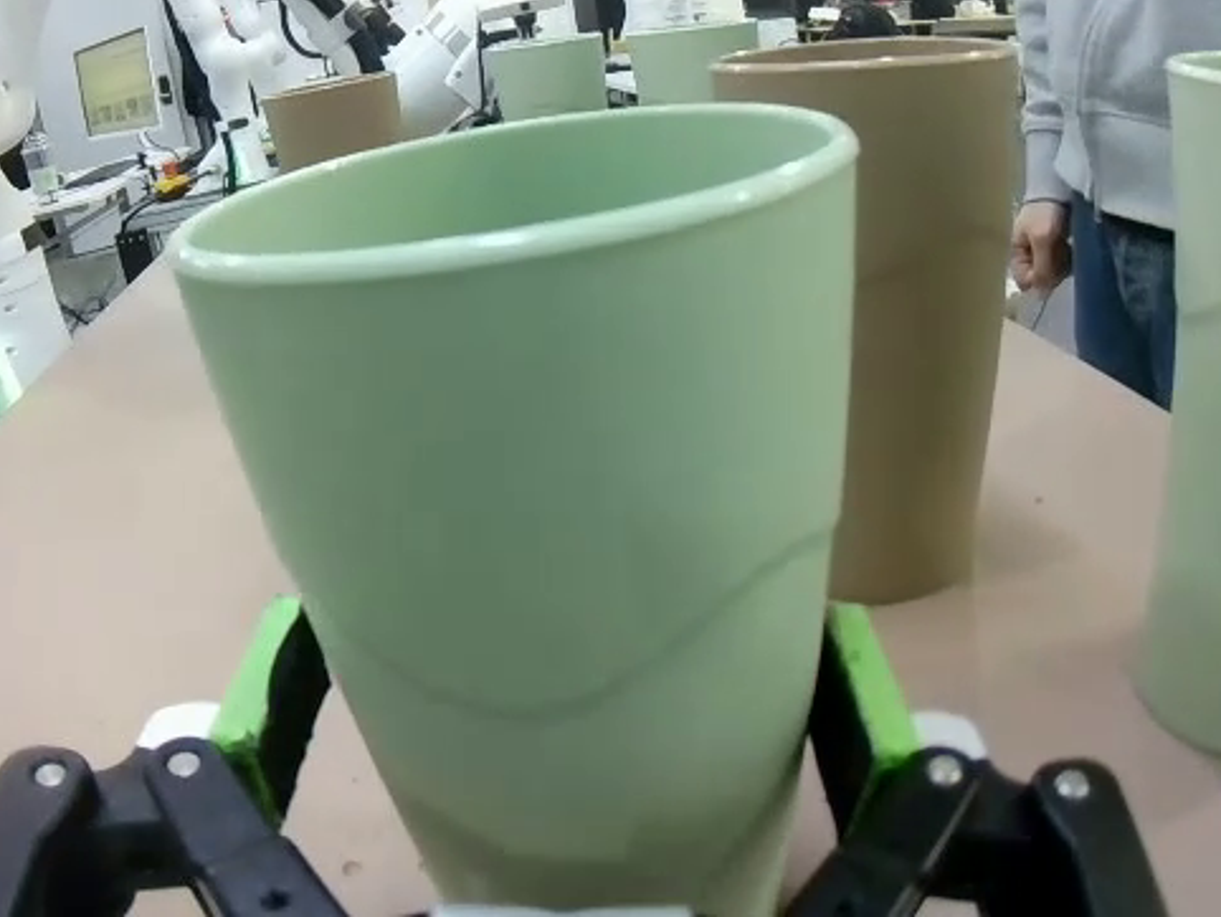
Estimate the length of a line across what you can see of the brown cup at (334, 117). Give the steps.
Actual size ≈ 8.0 cm
Endpoints: (273, 134), (398, 101)
Apparent size = sqrt((398 - 273)^2 + (134 - 101)^2) = 129 px
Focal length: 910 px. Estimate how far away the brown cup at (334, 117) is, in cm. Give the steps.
Distance from the camera = focal length * actual size / apparent size = 910 * 8.0 / 129 = 56.4 cm
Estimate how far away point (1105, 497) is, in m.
0.275
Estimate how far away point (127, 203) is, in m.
2.516
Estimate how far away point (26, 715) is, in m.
0.263
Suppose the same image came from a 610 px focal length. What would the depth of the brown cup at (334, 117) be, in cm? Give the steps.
Distance from the camera = focal length * actual size / apparent size = 610 * 8.0 / 129 = 37.8 cm
